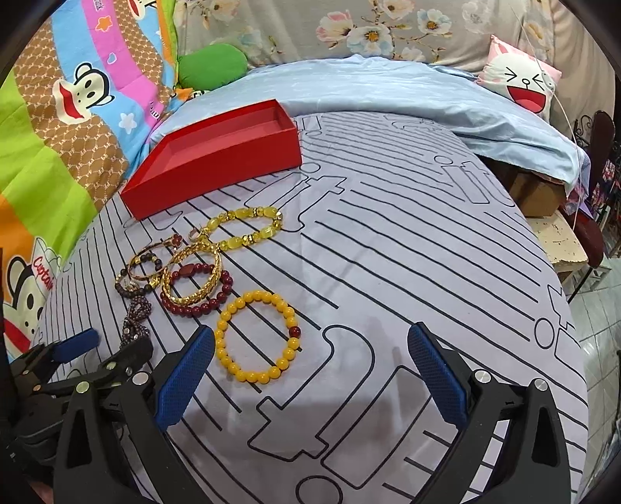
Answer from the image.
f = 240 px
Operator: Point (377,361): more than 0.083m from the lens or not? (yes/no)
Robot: yes
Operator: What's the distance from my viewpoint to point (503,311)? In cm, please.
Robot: around 13.1cm
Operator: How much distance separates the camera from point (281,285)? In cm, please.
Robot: around 17.4cm
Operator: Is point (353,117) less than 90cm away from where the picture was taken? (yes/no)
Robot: yes
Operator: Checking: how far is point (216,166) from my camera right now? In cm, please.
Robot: around 24.3cm
